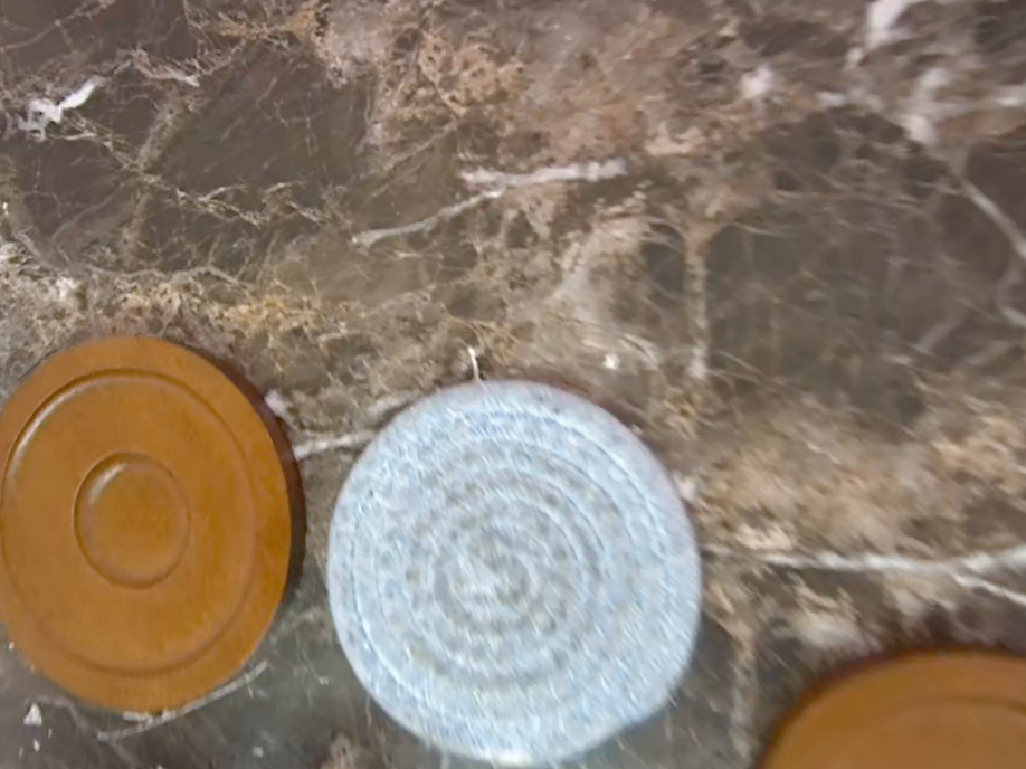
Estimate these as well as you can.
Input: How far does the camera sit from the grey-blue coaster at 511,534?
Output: 0.217 m.
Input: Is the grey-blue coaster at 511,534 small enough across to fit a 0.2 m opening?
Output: Yes.
